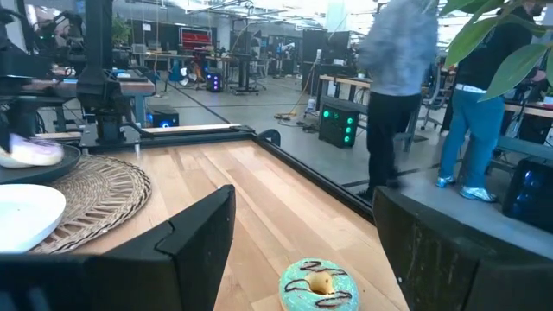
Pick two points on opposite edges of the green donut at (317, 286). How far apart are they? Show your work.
True size ≈ 8.0 cm
Edges: (279, 284), (355, 284)
Size in pixels = 355 − 279 = 76 px
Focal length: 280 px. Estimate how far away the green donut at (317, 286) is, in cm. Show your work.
Depth = focal length × true size ÷ size in pixels = 280 × 8.0 ÷ 76 = 29.5 cm
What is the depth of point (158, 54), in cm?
514.3
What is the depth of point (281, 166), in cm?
66.6
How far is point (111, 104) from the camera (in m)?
0.632
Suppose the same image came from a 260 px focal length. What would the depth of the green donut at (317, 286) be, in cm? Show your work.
Depth = focal length × true size ÷ size in pixels = 260 × 8.0 ÷ 76 = 27.4 cm
